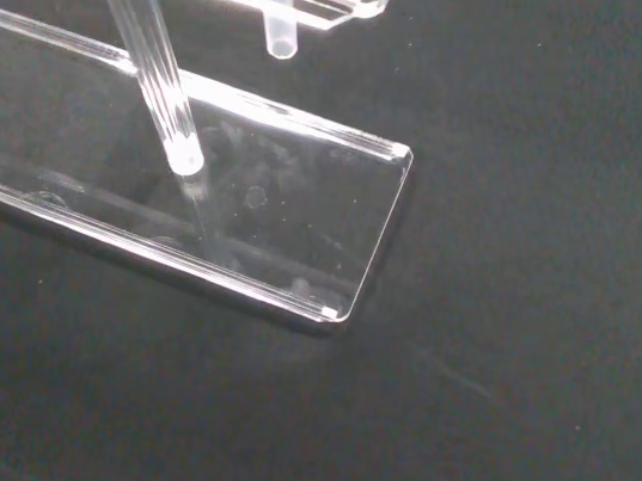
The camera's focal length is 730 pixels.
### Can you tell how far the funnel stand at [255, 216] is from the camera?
The funnel stand at [255, 216] sits 34.2 centimetres from the camera.

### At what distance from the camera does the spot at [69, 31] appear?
From the look of it, the spot at [69, 31] is 39.1 centimetres from the camera.

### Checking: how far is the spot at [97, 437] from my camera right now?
The estimated depth of the spot at [97, 437] from the camera is 30.0 centimetres.

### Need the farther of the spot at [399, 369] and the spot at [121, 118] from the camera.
Of the two, the spot at [399, 369] and the spot at [121, 118], the farther is the spot at [121, 118].

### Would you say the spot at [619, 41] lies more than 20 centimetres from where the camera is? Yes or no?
Yes.

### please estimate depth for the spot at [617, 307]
The camera depth at the spot at [617, 307] is 32.4 centimetres.

